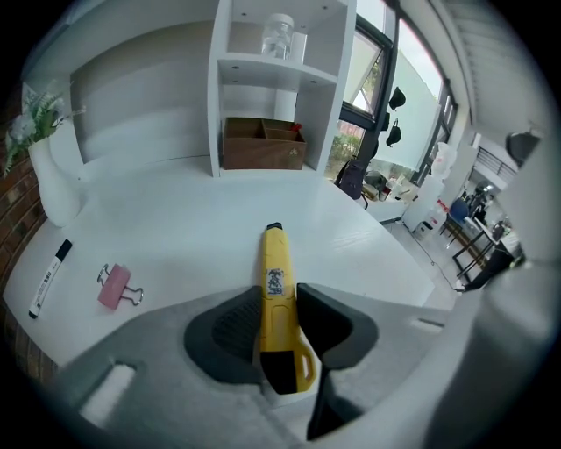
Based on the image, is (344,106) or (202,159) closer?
(202,159)

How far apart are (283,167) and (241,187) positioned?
0.423ft

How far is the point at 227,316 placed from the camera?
5.8 centimetres

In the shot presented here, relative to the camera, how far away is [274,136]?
303mm

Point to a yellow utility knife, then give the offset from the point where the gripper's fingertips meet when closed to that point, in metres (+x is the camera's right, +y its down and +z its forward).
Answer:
(275, 289), offset (-0.012, 0.004, -0.007)

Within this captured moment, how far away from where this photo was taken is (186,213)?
17.5 centimetres

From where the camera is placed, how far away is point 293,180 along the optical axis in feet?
0.991

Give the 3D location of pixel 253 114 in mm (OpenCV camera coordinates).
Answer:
(-110, -445, 457)

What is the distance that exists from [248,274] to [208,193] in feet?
0.577

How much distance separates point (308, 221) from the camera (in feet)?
0.646

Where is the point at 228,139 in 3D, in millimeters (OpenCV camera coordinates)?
(-109, -171, 242)

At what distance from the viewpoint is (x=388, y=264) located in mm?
148

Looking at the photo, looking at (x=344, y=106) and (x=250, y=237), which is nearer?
(x=250, y=237)

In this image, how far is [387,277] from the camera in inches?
5.21

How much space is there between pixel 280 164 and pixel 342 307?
314 millimetres

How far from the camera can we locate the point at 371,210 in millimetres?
1208

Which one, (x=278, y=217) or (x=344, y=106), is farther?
(x=344, y=106)

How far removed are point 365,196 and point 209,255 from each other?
4.867 feet
